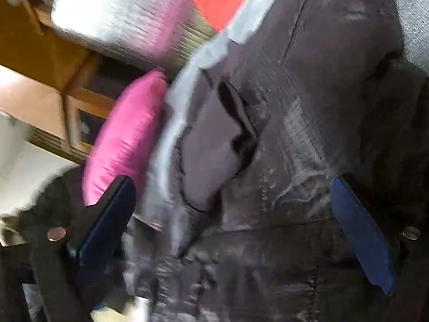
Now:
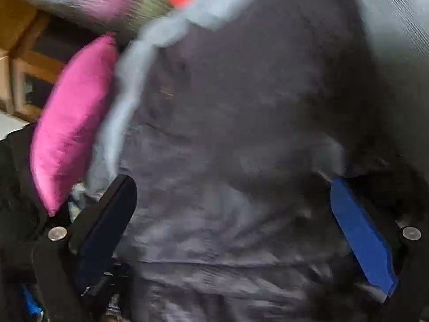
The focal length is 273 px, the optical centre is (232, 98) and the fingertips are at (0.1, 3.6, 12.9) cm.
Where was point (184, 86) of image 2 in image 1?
[225, 96]
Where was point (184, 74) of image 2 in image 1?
[225, 87]
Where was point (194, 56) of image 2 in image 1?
[235, 71]
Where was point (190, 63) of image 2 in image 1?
[230, 77]
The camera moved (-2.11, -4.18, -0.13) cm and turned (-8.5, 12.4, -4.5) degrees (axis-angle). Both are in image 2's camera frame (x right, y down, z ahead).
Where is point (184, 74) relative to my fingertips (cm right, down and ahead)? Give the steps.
Match in image 1: (225, 87)
Lens distortion: small
With the camera's turn undone = (225, 87) rotated by (8.5, -12.4, 4.5) degrees = (166, 42)
Disparity in y = 42 - 74 = -32 px
Pixels from centre = 42 - 98 = -56 px
Depth = (focal length · move down - pixels from centre · move ahead) / disparity = (273 · (-4.18) - (-56) · (-0.13)) / (-32) = (-1141.14 - 7.28) / (-32) = -1148.42 / (-32) = 35.9 cm
Right of the camera ≈ -6.4 cm
Down from the camera ≈ -3.3 cm
From the fingertips = (right, down, depth) - fingertips = (-6.4, -3.3, 35.9) - (0.1, 3.6, 12.9) = (-6.5, -6.9, 23.0) cm
Is that point where the fingertips would close? no
